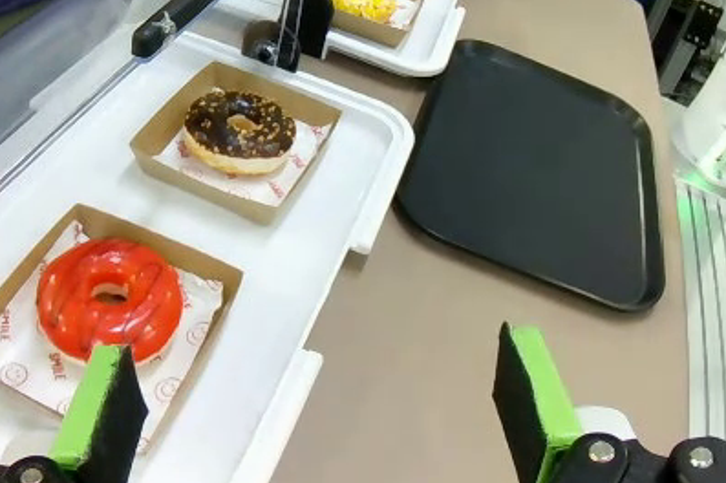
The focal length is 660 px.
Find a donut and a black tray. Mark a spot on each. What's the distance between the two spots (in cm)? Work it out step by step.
Donut: at (110, 291), depth ≈ 40.9 cm
Black tray: at (529, 176), depth ≈ 60.8 cm
Offset in the image plane ≈ 35.7 cm
Depth offset = 60.8 - 40.9 = 19.9 cm
Total distance = sqrt(offset in the image plane^2 + depth offset^2) = sqrt(35.7^2 + 19.9^2) = 40.9 cm
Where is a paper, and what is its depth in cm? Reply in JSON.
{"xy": [17, 355], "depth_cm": 38.4}
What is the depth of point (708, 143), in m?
0.915
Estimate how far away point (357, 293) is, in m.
0.479
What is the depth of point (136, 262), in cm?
41.5
